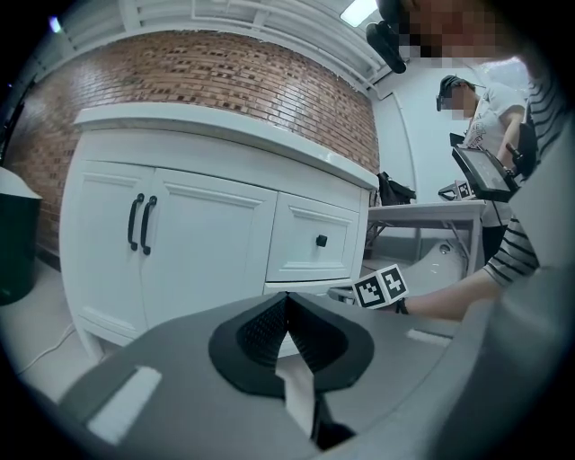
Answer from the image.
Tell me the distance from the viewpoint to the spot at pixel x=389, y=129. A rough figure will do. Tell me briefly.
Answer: Estimated at 1105 mm.
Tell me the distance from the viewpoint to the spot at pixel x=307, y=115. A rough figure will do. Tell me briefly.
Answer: Estimated at 878 mm.
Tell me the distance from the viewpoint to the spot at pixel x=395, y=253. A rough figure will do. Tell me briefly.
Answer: Estimated at 1005 mm.
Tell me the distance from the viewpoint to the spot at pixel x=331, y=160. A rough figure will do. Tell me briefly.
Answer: Estimated at 335 mm.
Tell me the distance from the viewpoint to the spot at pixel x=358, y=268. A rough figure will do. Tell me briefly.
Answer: Estimated at 431 mm.
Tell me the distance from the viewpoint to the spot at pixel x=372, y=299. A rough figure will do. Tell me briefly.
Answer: Estimated at 205 mm.
